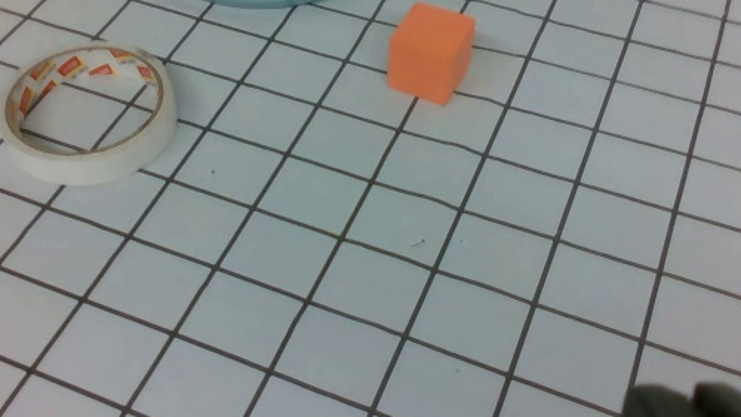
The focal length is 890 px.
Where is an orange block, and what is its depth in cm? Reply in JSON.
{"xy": [430, 45], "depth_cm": 47.4}
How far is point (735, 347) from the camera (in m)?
0.396
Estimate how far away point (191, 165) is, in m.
0.468
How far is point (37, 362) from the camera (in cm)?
39.5
